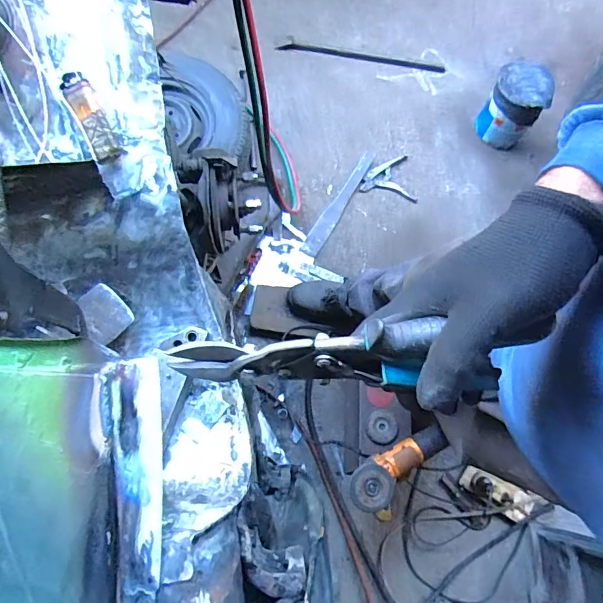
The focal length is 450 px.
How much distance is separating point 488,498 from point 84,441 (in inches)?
49.99

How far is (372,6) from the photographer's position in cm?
174.0

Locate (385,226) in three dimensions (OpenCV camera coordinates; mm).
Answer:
(279, -248, 1477)

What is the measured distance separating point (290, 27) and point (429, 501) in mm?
1679

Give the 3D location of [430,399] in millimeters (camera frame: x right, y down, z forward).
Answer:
(74, 57, 256)

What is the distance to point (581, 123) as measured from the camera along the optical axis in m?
0.27

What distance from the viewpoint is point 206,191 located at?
0.89 metres

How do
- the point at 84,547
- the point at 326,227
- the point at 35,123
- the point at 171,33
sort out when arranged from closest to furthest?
the point at 84,547, the point at 35,123, the point at 326,227, the point at 171,33

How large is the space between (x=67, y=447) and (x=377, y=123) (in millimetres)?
1556

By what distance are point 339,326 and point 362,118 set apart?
31.01 inches

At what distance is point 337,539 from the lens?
124.4cm

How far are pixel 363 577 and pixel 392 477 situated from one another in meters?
0.44

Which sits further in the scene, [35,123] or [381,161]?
[381,161]

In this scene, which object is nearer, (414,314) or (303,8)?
(414,314)

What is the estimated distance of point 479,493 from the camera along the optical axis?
124.9 cm

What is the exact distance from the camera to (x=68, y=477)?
0.25m

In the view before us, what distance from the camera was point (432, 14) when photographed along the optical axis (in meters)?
1.73

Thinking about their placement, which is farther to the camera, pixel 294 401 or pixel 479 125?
pixel 479 125

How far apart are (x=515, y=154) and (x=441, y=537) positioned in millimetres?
1275

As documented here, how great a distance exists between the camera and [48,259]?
15.44 inches

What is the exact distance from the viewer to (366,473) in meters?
0.94

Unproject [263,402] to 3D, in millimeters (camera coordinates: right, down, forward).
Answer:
(-111, 292, 1288)

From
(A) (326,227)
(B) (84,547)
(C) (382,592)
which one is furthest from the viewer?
(A) (326,227)
